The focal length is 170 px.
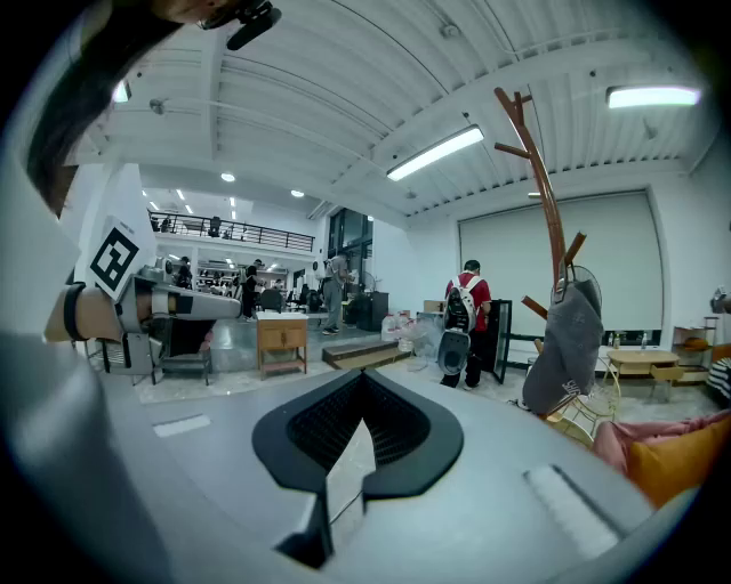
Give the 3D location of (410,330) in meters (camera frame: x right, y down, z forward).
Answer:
(0.803, 0.807, 2.974)

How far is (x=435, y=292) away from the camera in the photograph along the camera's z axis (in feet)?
11.048

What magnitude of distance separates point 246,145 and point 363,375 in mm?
2895

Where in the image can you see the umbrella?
(565,349)

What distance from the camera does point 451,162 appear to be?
1.982m

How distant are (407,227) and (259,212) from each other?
18.185ft

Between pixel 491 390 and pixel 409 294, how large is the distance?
2539 millimetres

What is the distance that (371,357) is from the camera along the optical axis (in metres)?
2.576

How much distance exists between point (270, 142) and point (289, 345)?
8.646ft

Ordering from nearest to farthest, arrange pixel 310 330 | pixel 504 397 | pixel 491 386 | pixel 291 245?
pixel 504 397, pixel 491 386, pixel 310 330, pixel 291 245

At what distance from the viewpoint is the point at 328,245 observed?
674.3 centimetres

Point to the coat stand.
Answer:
(541, 193)

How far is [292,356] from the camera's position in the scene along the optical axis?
7.673 ft

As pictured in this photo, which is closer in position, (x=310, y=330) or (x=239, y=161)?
(x=239, y=161)

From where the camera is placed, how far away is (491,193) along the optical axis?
2.431 metres

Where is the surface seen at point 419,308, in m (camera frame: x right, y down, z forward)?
(1.169, 0.506, 3.613)

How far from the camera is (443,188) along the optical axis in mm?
2680

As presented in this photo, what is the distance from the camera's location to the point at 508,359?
7.127 ft

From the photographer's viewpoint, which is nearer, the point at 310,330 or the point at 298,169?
the point at 298,169
